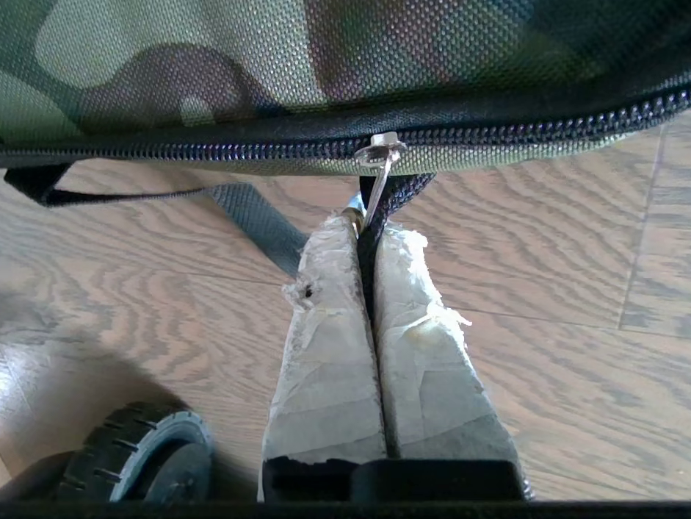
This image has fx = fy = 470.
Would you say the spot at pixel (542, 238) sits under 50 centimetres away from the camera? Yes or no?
yes
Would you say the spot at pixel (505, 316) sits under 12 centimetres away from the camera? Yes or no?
no
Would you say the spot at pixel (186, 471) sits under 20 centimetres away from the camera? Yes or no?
no
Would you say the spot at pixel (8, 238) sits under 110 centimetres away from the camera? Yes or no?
yes
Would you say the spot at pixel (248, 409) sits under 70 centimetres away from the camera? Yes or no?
yes
